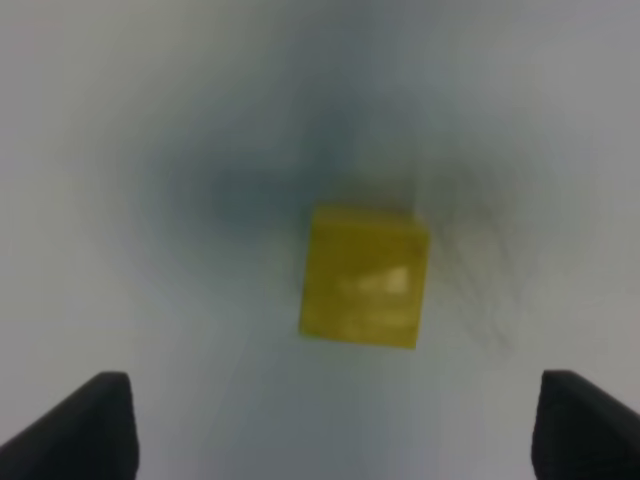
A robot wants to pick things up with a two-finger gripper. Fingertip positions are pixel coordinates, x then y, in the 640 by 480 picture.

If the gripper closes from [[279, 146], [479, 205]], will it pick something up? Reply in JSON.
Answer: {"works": false, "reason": "slips"}

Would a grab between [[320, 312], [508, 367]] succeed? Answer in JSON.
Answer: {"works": false, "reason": "finger_hits_object"}

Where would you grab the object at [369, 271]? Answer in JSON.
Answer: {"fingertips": [[276, 256], [441, 272]]}

